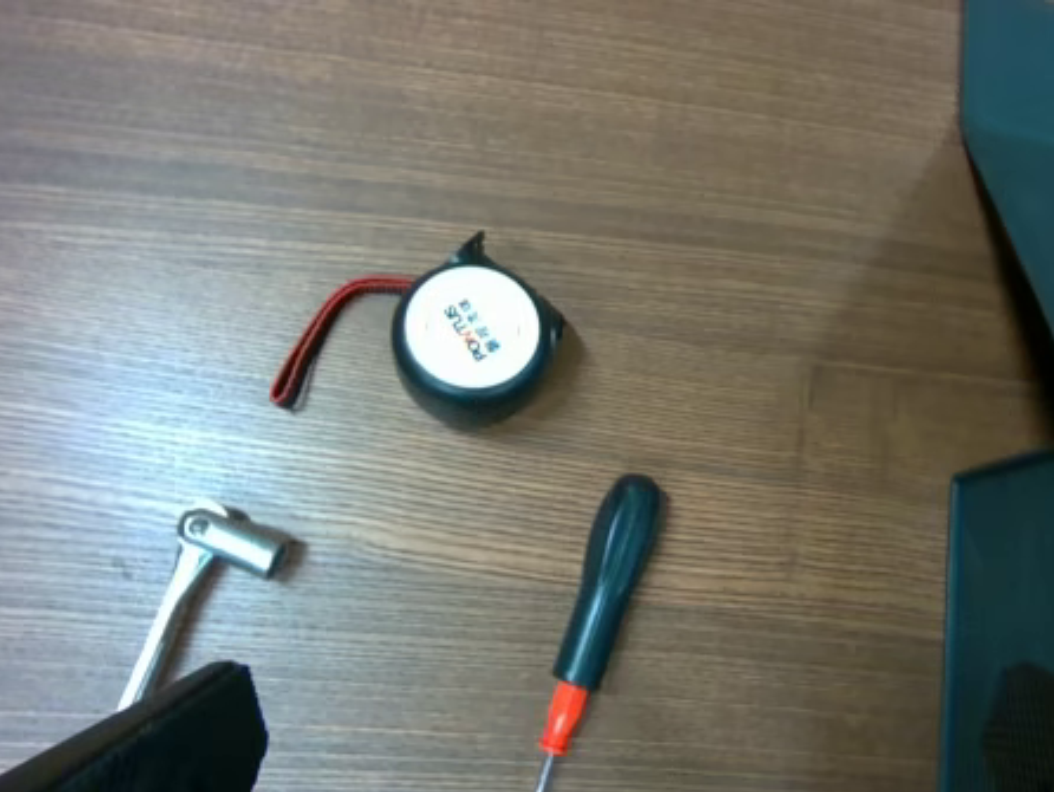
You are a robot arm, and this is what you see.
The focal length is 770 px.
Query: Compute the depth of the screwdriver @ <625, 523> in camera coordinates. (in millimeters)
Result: 269 mm
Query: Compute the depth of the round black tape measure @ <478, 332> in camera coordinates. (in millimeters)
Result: 256 mm
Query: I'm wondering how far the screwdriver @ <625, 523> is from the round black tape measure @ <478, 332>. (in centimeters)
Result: 8.2 cm
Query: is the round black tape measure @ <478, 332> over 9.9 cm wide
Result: No
